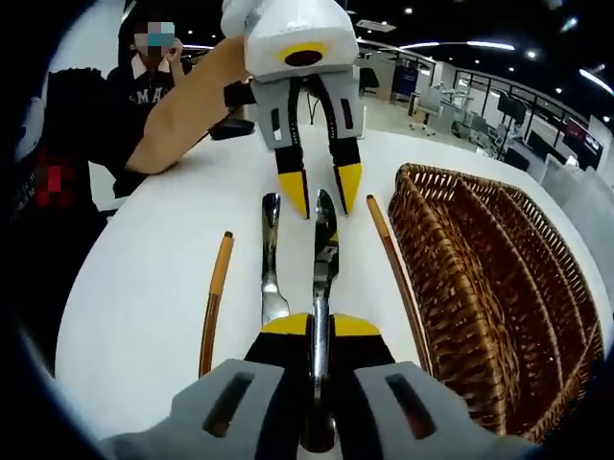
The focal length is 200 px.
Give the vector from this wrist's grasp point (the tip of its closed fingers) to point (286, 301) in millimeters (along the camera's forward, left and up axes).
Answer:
(8, 34, -1)

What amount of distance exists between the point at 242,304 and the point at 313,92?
180mm

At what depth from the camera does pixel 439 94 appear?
286.7cm

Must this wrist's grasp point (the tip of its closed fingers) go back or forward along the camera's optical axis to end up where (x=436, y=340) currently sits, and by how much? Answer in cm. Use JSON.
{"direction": "back", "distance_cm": 3.2}

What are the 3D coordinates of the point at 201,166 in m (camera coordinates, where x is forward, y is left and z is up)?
(0.274, 0.184, 0.091)

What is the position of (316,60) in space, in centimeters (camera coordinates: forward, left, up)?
(9.1, 0.1, 9.6)

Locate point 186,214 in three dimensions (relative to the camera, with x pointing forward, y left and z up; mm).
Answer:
(192, 147, 10)

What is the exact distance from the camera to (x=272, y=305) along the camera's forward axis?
13.2 centimetres

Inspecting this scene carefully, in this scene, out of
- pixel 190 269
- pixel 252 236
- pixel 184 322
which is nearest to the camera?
pixel 184 322

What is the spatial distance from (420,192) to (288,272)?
0.164 m

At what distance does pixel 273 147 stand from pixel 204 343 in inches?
6.17

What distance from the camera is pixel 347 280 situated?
15.2 centimetres

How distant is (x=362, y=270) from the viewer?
15.8 cm

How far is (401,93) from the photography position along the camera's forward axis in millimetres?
4013

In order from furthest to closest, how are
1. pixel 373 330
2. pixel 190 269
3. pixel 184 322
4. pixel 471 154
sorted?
1. pixel 471 154
2. pixel 190 269
3. pixel 184 322
4. pixel 373 330

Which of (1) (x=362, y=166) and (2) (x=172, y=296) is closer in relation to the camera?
(2) (x=172, y=296)

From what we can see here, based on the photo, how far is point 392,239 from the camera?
0.182 m

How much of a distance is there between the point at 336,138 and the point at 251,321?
0.150m

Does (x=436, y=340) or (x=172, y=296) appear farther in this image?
(x=172, y=296)

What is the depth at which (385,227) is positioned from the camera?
185 mm

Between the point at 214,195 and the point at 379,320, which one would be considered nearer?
the point at 379,320

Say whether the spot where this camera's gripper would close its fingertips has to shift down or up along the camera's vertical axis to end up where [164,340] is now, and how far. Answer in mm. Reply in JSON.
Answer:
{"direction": "down", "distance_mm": 29}

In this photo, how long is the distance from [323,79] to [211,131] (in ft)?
1.080

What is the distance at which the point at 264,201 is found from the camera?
0.675ft

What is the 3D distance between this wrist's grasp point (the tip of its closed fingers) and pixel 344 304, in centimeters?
1.3

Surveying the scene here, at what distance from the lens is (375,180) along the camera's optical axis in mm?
258

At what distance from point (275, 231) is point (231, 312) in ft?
0.272
